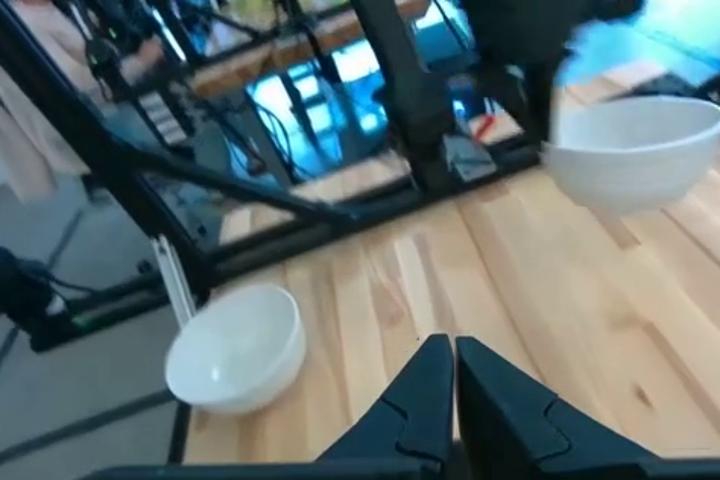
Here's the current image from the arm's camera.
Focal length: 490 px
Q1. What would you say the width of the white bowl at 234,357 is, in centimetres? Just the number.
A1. 14.3

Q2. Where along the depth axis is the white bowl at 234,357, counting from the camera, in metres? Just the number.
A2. 0.561

